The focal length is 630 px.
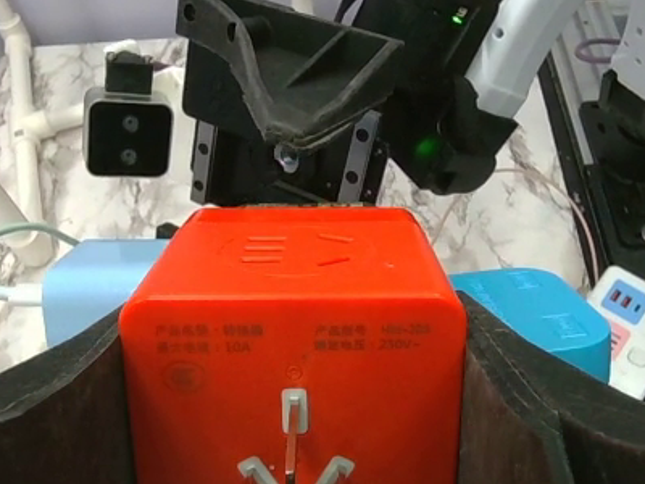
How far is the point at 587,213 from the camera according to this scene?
2.117ft

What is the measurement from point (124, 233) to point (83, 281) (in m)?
0.53

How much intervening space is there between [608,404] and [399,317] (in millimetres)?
38

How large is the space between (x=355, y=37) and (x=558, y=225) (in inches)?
18.21

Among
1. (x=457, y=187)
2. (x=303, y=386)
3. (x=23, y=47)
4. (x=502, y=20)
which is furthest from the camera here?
(x=23, y=47)

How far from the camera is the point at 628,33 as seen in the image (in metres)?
0.52

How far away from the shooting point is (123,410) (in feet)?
0.37

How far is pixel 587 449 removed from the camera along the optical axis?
0.03m

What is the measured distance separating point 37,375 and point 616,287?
557mm

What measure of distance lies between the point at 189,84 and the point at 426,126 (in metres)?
0.15

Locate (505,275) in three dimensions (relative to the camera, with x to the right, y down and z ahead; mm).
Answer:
(60, 11, 205)

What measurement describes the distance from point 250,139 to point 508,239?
1.337 ft

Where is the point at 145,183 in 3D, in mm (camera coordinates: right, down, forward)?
(-202, -68, 724)

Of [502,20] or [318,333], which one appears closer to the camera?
[318,333]

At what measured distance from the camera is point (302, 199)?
29.8 centimetres

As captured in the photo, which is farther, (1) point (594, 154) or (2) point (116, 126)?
(1) point (594, 154)

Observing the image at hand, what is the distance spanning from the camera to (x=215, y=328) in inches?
4.38

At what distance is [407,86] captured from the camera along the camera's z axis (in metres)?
0.35

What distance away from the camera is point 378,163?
285 mm

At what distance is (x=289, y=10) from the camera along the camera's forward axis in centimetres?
25.6

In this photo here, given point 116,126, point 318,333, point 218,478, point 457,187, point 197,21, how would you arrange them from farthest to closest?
point 457,187 > point 116,126 > point 197,21 > point 318,333 > point 218,478

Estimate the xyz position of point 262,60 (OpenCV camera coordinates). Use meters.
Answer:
(-0.023, -0.069, 0.240)
